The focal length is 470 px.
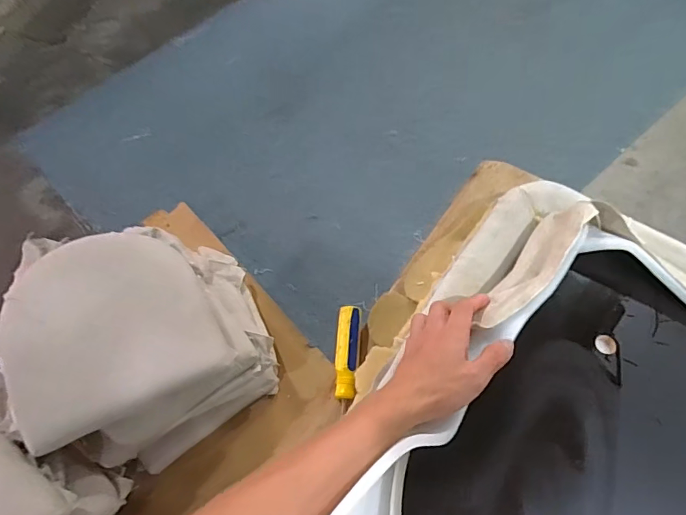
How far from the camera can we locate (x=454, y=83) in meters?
2.356

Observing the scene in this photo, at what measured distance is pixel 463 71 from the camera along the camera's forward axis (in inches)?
93.45

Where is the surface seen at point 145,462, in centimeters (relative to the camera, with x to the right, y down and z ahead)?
(-55.8, 58.5, 133.6)

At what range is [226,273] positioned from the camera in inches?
60.19

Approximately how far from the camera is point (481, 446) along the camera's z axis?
0.387 metres

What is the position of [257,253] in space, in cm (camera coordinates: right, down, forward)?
(-32.5, -1.0, 185.2)

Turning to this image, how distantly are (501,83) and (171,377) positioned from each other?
2.124 m

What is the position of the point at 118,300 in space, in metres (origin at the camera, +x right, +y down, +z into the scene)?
(-0.528, 0.106, 1.154)

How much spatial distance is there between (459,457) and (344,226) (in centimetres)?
145.7

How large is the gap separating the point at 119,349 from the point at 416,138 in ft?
4.842

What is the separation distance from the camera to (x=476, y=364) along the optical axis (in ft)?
1.261

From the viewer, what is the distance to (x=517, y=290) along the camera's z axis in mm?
463

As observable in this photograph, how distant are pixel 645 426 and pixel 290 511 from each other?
326mm

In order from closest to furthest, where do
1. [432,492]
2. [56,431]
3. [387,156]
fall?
[432,492] → [56,431] → [387,156]

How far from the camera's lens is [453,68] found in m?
2.371

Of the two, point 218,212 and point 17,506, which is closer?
point 17,506

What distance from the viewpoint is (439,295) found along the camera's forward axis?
524 millimetres

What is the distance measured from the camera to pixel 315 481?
12.74 inches

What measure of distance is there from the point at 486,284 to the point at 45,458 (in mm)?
1085

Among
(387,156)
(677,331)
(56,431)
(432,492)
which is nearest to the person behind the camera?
(432,492)

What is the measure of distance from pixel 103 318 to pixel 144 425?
0.916 feet

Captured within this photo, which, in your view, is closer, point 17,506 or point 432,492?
point 432,492
